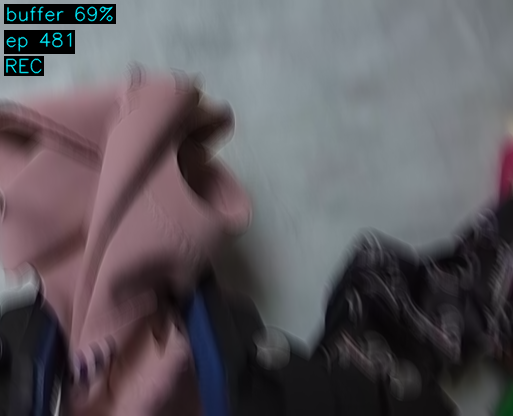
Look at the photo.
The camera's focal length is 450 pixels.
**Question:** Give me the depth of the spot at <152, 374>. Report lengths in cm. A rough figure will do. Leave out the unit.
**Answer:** 9

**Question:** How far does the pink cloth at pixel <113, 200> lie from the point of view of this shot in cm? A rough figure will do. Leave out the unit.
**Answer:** 9

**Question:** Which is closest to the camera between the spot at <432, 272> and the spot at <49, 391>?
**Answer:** spot at <49, 391>

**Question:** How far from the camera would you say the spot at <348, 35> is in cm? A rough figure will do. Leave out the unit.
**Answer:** 16

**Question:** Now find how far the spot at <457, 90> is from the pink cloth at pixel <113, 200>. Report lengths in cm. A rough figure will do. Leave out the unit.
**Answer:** 15

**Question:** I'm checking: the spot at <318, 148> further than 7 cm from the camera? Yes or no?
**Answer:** Yes

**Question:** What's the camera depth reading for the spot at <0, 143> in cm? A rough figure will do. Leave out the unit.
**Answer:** 9

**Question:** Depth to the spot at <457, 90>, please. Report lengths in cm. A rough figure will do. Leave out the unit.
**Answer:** 17

